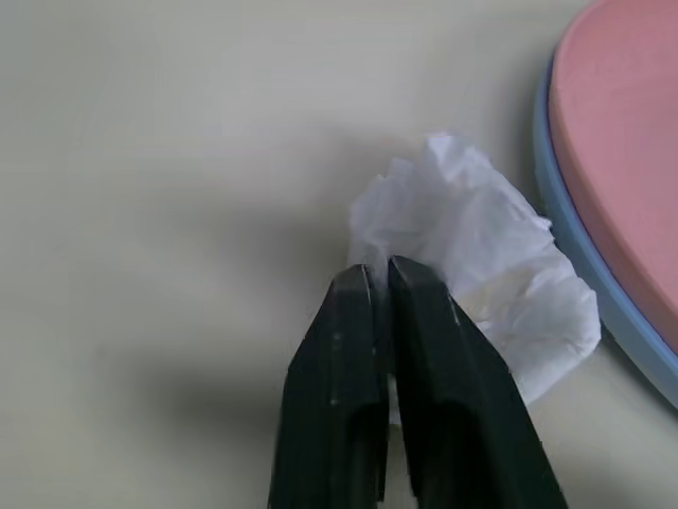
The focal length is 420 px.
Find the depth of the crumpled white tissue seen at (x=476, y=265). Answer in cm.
8.7 centimeters

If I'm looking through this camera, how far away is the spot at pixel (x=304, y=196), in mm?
130 millimeters

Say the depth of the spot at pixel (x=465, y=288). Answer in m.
0.087 meters

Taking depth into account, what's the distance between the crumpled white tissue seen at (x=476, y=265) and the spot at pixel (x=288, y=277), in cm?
5.2 centimeters

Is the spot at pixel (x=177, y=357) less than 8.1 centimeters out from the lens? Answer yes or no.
no

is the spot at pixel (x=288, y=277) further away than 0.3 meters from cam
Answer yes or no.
no

